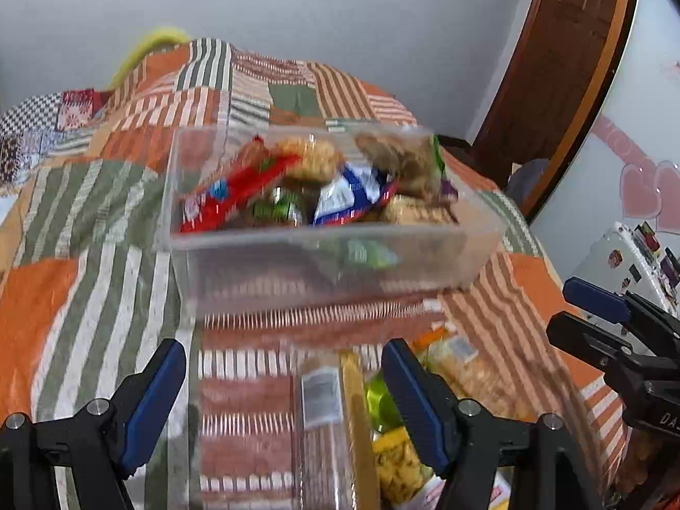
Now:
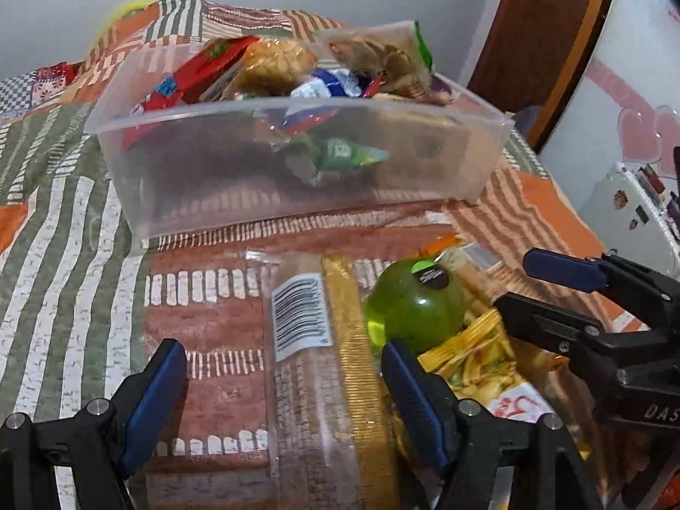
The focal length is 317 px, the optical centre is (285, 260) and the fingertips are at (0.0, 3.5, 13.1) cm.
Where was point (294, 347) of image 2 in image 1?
[318, 421]
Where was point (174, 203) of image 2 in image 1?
[216, 284]
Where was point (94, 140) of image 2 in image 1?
[139, 211]
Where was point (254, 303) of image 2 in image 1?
[285, 380]
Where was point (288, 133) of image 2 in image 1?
[317, 239]
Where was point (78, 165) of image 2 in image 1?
[127, 235]
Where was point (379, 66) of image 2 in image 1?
[398, 167]
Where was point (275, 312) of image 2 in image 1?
[303, 392]
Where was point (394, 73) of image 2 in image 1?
[410, 173]
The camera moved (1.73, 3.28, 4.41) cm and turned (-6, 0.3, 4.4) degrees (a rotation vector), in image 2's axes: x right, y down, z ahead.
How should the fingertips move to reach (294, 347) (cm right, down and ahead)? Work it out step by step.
In image 1: (318, 421)
Lens distortion: too large to triangulate
Depth: about 10.1 cm
Right of the camera = (x - centre x) * depth / focal length = (294 - 285) * 10.1 / 317 = 0.3 cm
Down from the camera = (y - centre y) * depth / focal length = (347 - 260) * 10.1 / 317 = 2.8 cm
Offset = (right, down, depth) - fingertips = (0.3, 2.8, 10.1) - (0.0, 3.5, 13.1) = (0.3, -0.7, -3.0) cm
Between the fingers? maybe
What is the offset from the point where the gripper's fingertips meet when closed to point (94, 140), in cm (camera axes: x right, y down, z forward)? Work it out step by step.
In image 1: (139, 211)
Lens distortion: too large to triangulate
Depth: about 20.3 cm
Right of the camera: about -15.0 cm
Down from the camera: about -9.4 cm
Offset = (right, down, depth) - fingertips = (-15.0, -9.4, 20.3) - (0.0, 3.5, 13.1) = (-15.0, -12.9, 7.2) cm
Between the fingers? no
